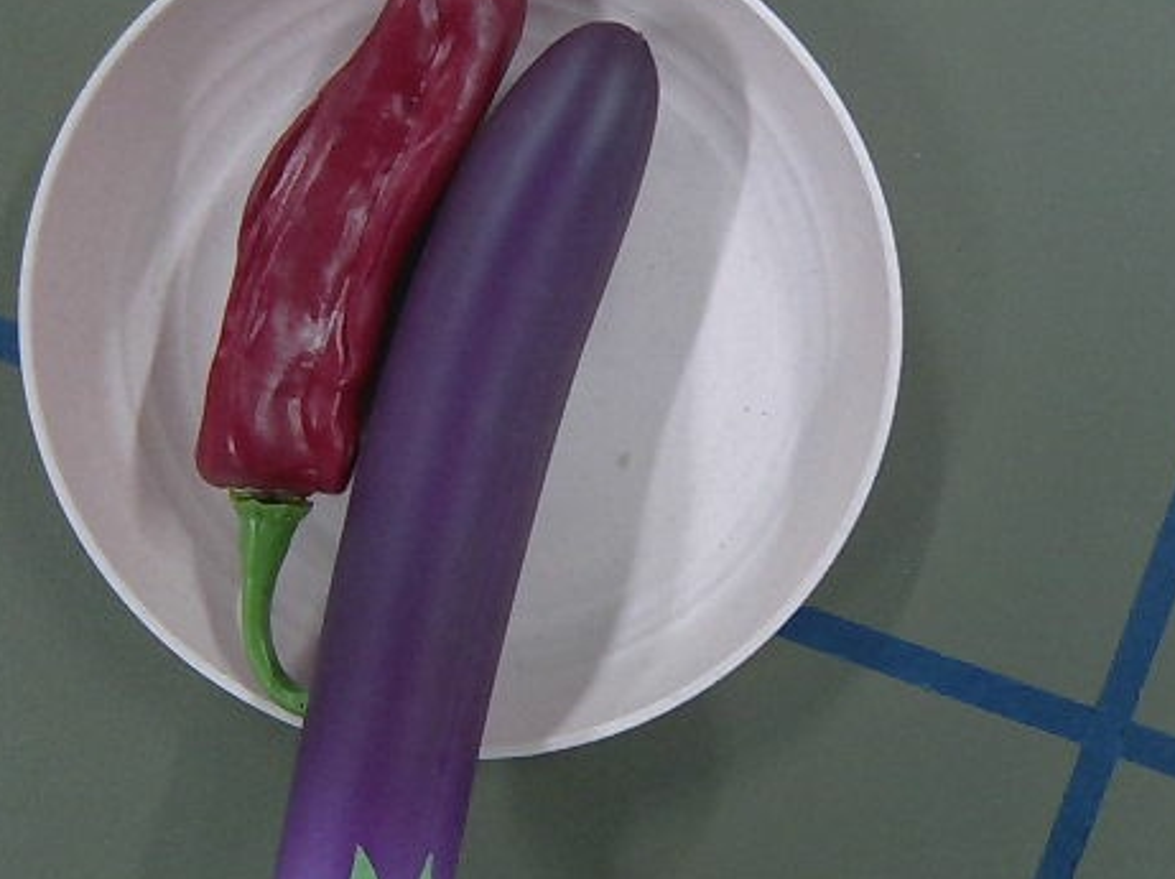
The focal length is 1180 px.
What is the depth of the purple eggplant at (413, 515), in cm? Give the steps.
Actual size ≈ 3.9 cm
Endpoints: (349, 499), (526, 545)
Size in pixels = sqrt((526 - 349)^2 + (545 - 499)^2) = 183 px
Depth = focal length * actual size / size in pixels = 1180 * 3.9 / 183 = 25.1 cm
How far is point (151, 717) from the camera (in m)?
0.295
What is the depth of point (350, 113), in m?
0.257
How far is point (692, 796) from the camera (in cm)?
29.9
